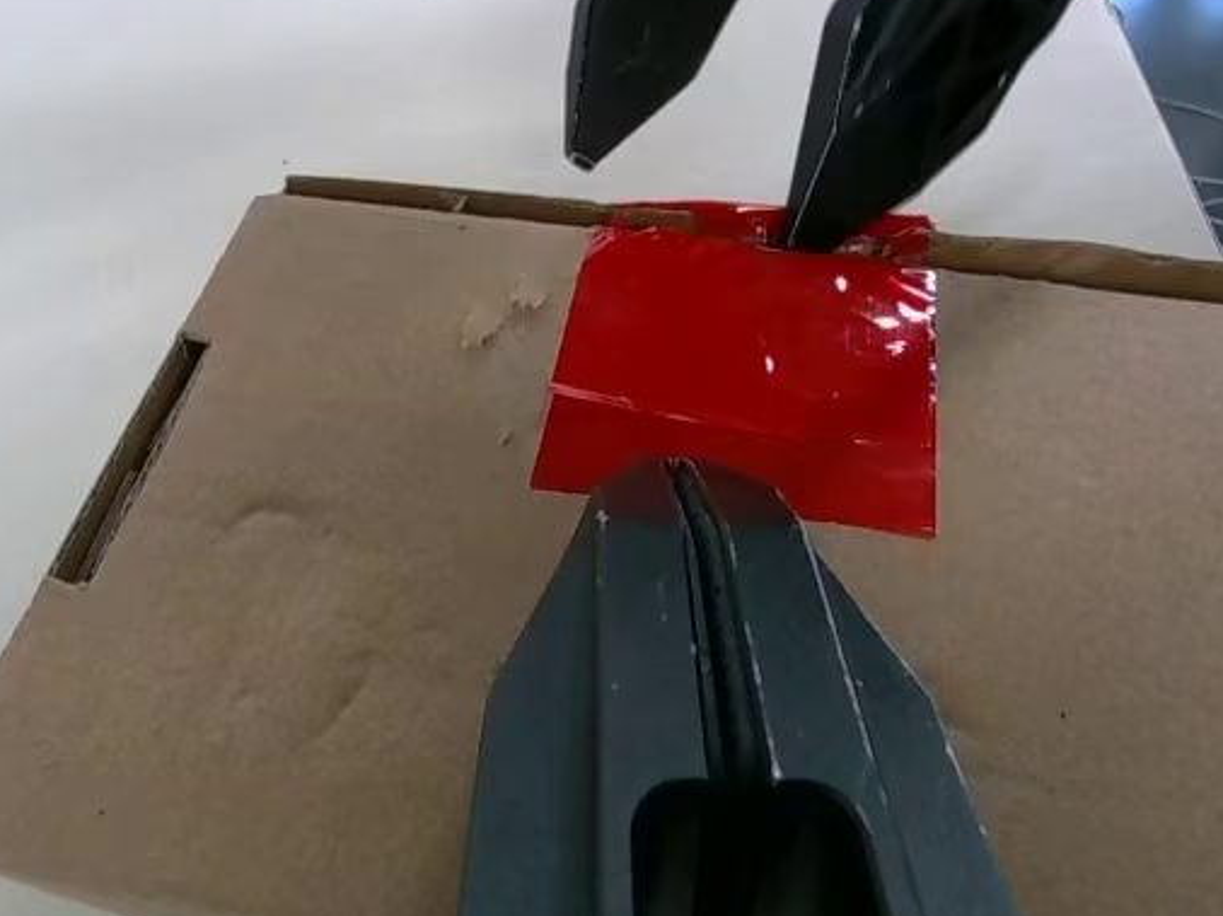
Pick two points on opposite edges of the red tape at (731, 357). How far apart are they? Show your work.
Real span ≈ 4.5 cm
Edges: (564, 337), (931, 382)
Span in the image = √((931 − 564)² + (382 − 337)²) = 370 px
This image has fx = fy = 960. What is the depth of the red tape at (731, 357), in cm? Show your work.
Depth = focal length × real span / span in the image = 960 × 4.5 / 370 = 11.7 cm
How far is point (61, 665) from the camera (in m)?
0.099
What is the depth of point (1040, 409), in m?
0.110
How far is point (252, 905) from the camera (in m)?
0.084
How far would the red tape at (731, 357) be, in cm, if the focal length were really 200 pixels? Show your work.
Depth = focal length × real span / span in the image = 200 × 4.5 / 370 = 2.4 cm
